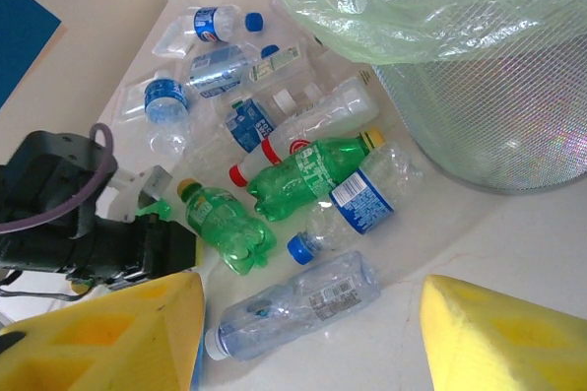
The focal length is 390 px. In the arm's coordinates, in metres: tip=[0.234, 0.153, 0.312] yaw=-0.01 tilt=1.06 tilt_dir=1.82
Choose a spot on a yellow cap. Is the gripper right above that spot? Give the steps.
Yellow cap: pixel (374, 139)
Where the gripper would land: (453, 359)
Offset right in the picture: about -0.040 m
Offset up in the picture: about 0.208 m
Picture right, in the arm's axes = (cos(yaw), sin(yaw)) = (cos(-0.01), sin(-0.01)) = (1.000, -0.010)
Picture up, in the arm's axes = (-sin(yaw), cos(yaw)) = (0.010, 1.000)
Move = offset right * picture right + offset up * picture up = -0.040 * (1.000, -0.010) + 0.208 * (0.010, 1.000) = (-0.038, 0.208) m
Target = tip + move = (0.234, 0.153) + (-0.038, 0.208) = (0.196, 0.361) m
Length of the move = sqrt((-0.038)^2 + 0.208^2) = 0.211 m
Lined up (within 0.02 m)? 0.211 >= 0.02, so no
